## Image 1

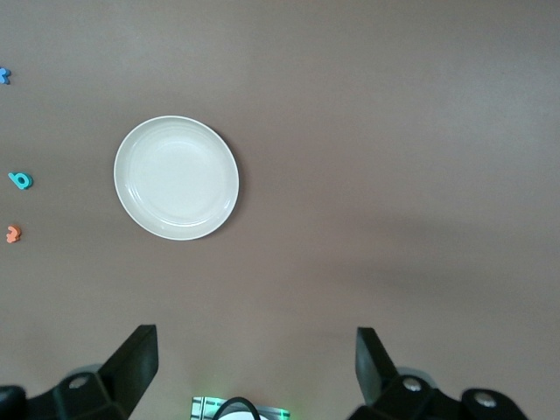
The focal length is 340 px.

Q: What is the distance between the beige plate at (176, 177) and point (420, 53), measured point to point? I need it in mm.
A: The 3D distance between the beige plate at (176, 177) and point (420, 53) comes to 421 millimeters.
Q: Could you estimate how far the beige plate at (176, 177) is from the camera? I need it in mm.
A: The beige plate at (176, 177) has a depth from the camera of 551 millimeters.
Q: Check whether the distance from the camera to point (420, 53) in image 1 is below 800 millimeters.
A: Yes.
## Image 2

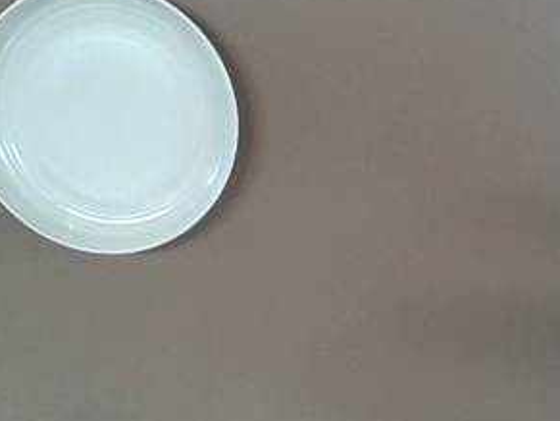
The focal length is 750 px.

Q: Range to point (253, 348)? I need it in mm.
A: Judging by eye, point (253, 348) is 610 millimeters from the camera.
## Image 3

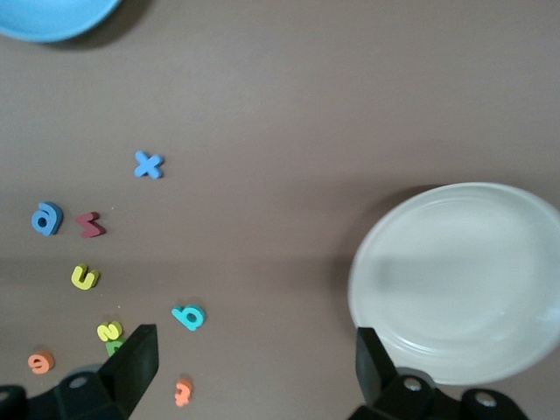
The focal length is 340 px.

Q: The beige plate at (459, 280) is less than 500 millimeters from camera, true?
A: Yes.
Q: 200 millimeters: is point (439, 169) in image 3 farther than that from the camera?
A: Yes.
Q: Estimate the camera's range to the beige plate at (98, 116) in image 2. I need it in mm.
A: Seen from the camera, the beige plate at (98, 116) in image 2 lies at a depth of 562 millimeters.
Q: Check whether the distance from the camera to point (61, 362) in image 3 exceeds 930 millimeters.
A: No.
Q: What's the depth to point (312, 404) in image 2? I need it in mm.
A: The distance from the camera to point (312, 404) in image 2 is 619 millimeters.
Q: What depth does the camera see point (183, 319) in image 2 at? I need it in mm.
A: Point (183, 319) in image 2 appears at a camera distance of 608 millimeters.
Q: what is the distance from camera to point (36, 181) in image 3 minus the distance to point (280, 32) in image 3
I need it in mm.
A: Point (36, 181) in image 3 sits deeper in the scene than point (280, 32) in image 3, by 56 millimeters.
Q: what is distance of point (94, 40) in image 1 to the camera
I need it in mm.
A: Relative to the camera, point (94, 40) in image 1 sits at a depth of 504 millimeters.
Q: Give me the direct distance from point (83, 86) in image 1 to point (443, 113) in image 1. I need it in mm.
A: The Euclidean distance from point (83, 86) in image 1 to point (443, 113) in image 1 measures 560 millimeters.
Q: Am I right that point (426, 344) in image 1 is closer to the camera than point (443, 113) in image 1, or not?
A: No.
